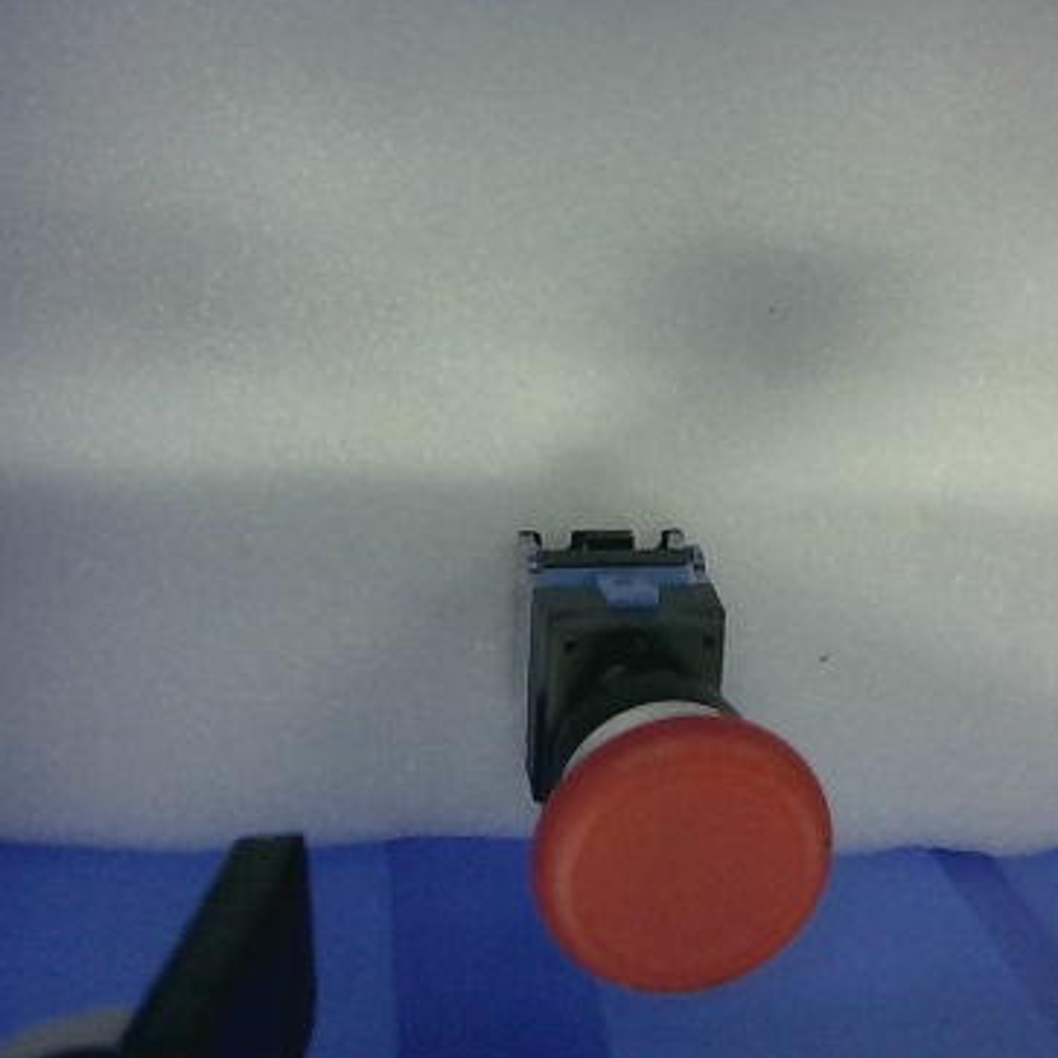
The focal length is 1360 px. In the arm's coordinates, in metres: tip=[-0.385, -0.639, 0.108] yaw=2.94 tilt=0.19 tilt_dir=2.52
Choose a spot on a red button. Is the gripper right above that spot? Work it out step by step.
Red button: pixel (686, 837)
Where the gripper would land: (697, 828)
Error right in the picture ~ -0.002 m
Error up in the picture ~ -0.001 m
Picture right, in the arm's axes = (cos(yaw), sin(yaw)) = (cos(2.94), sin(2.94)) = (-0.980, 0.200)
Picture up, in the arm's axes = (-sin(yaw), cos(yaw)) = (-0.200, -0.980)
Move = error right * picture right + error up * picture up = -0.002 * (-0.980, 0.200) + (-0.001) * (-0.200, -0.980) = (0.002, 0.001) m
Goal = tip + move = (-0.385, -0.639) + (0.002, 0.001) = (-0.383, -0.638) m
Length of the move = sqrt(0.002**2 + 0.001**2) = 0.002 m
Lined up (within 0.02 m)? 0.002 < 0.02, so yes
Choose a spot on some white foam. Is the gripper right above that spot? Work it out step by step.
White foam: pixel (362, 202)
Where the gripper would land: (697, 828)
Error right in the picture ~ -0.036 m
Error up in the picture ~ 0.073 m
Picture right, in the arm's axes = (cos(yaw), sin(yaw)) = (cos(2.94), sin(2.94)) = (-0.980, 0.200)
Picture up, in the arm's axes = (-sin(yaw), cos(yaw)) = (-0.200, -0.980)
Move = error right * picture right + error up * picture up = -0.036 * (-0.980, 0.200) + 0.073 * (-0.200, -0.980) = (0.021, -0.079) m
Goal = tip + move = (-0.385, -0.639) + (0.021, -0.079) = (-0.364, -0.718) m
Length of the move = sqrt(0.021**2 + (-0.079)**2) = 0.082 m
Lined up (within 0.02 m)? 0.082 >= 0.02, so no
